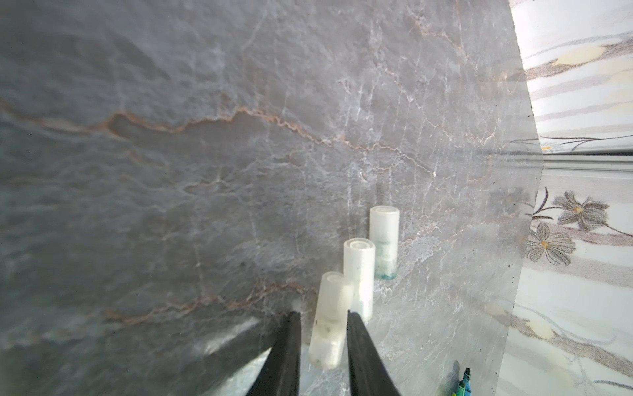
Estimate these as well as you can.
To be in line with the frosted white plastic cap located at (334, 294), the fingertips should slide 0.5 centimetres to the right.
The forward offset of the frosted white plastic cap from the gripper's fingertips along the gripper's axis is 0.6 centimetres.
